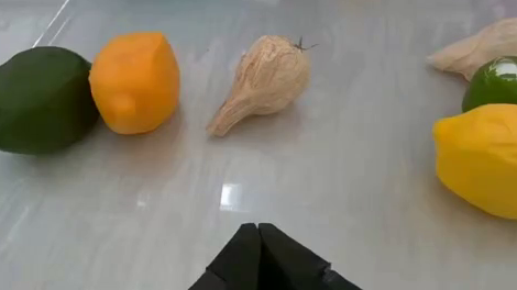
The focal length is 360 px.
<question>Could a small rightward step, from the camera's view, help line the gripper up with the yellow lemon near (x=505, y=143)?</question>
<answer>yes</answer>
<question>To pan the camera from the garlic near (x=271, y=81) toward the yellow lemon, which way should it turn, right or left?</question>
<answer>right</answer>
